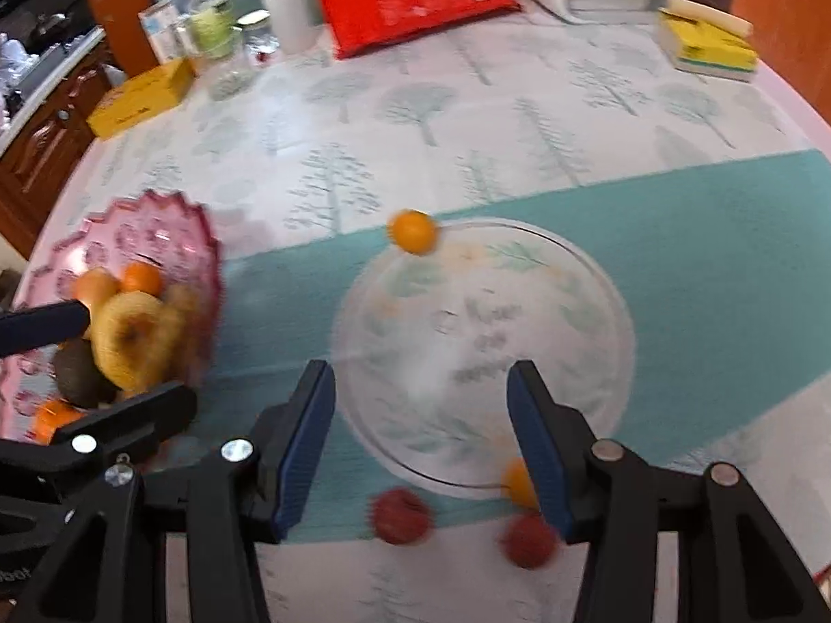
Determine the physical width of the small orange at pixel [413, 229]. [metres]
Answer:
0.038 m
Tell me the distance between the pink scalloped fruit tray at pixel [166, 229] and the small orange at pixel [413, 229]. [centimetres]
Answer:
20.8 cm
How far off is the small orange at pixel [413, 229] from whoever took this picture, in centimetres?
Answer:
29.9 cm
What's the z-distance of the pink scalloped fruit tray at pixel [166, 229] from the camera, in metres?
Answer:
0.304 m
